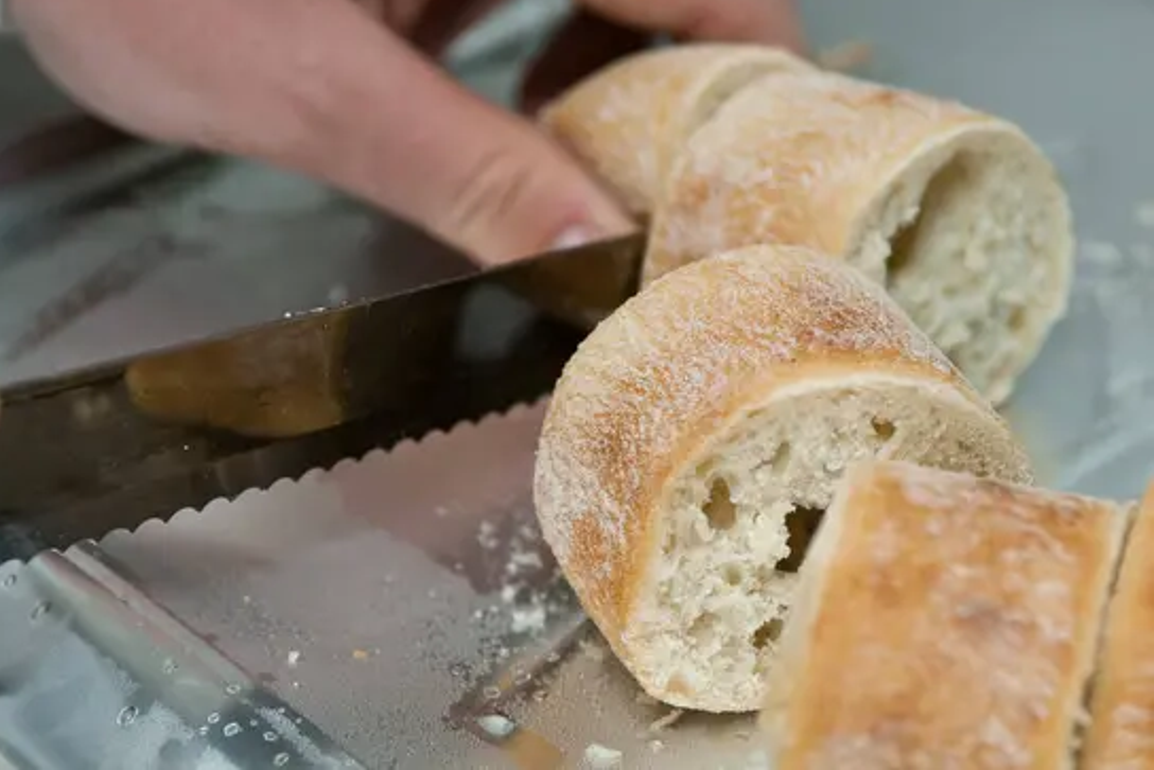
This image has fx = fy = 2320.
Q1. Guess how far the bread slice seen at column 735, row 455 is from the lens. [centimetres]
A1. It's roughly 36.6 cm from the lens.

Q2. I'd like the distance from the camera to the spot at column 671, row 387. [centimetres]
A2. About 37.2 cm.

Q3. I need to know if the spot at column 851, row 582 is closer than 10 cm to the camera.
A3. No

